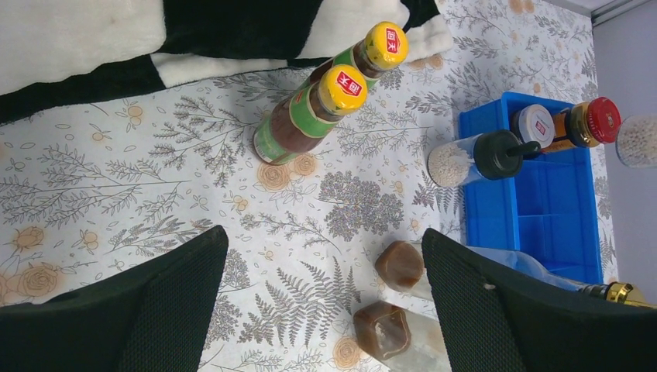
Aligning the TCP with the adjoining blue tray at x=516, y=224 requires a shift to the right.
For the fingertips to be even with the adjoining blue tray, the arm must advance 0.163 meters.
